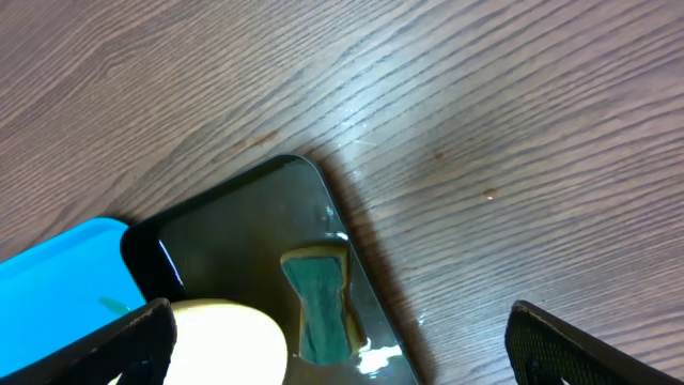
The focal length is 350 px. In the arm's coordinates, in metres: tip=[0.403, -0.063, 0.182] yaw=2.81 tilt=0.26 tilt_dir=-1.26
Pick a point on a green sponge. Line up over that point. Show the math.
Green sponge: at (319, 299)
Going straight down, the gripper lands at: (377, 185)
Error right in the image ≈ -0.041 m
Error up in the image ≈ -0.086 m
Image right, in the arm's axes = (cos(yaw), sin(yaw)) = (cos(2.81), sin(2.81)) = (-0.946, 0.326)
Image up, in the arm's axes = (-sin(yaw), cos(yaw)) = (-0.326, -0.946)
Move = error right × image right + error up × image up = -0.041 × (-0.946, 0.326) + (-0.086) × (-0.326, -0.946) = (0.067, 0.068) m
Goal = tip + move = (0.403, -0.063) + (0.067, 0.068) = (0.470, 0.005) m
Length of the move = √(0.067² + 0.068²) = 0.095 m
Lined up already (within 0.02 m)? 0.095 ≥ 0.02, so no
